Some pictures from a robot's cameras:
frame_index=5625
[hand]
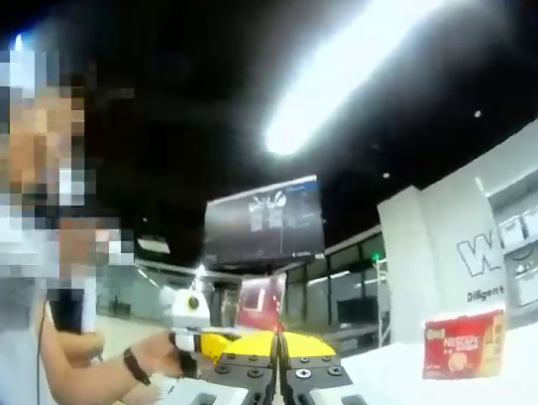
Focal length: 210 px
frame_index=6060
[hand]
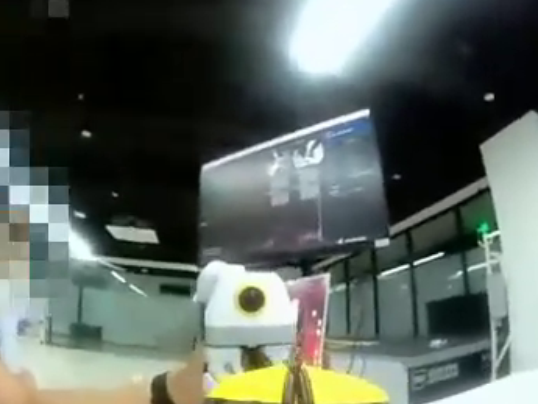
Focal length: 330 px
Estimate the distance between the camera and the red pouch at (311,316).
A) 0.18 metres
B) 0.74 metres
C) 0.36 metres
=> B
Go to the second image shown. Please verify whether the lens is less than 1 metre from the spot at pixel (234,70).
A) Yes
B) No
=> B
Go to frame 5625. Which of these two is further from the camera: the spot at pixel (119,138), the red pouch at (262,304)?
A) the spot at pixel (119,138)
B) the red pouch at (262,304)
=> A
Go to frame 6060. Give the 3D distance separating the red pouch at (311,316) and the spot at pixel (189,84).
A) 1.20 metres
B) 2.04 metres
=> B
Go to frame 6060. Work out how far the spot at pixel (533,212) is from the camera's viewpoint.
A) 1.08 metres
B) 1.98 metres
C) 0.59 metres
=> B
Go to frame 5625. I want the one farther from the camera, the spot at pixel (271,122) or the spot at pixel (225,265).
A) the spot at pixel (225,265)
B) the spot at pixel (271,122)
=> B
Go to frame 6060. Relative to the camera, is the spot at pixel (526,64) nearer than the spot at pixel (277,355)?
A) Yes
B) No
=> B
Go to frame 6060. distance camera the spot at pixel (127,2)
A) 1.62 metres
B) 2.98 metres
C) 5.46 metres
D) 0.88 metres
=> A
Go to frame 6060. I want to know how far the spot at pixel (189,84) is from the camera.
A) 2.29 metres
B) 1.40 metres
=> A
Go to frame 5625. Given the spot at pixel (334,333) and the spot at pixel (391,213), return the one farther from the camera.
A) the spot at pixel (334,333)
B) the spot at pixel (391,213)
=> B
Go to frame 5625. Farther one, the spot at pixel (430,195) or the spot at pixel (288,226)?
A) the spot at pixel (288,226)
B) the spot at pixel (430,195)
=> B
